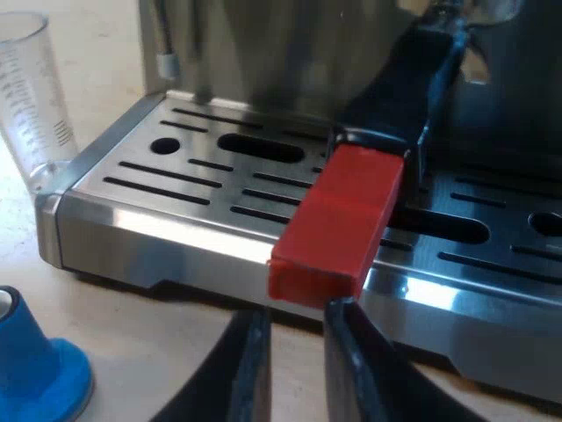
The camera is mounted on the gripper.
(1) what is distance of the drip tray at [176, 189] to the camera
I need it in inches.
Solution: 12 inches.
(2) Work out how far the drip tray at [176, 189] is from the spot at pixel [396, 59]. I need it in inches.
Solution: 6 inches.
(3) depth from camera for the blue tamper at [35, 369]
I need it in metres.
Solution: 0.24 metres.
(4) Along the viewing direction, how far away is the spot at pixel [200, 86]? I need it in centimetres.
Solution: 36 centimetres.
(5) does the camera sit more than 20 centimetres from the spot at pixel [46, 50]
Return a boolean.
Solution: True
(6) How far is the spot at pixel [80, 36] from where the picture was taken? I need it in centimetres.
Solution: 59 centimetres.
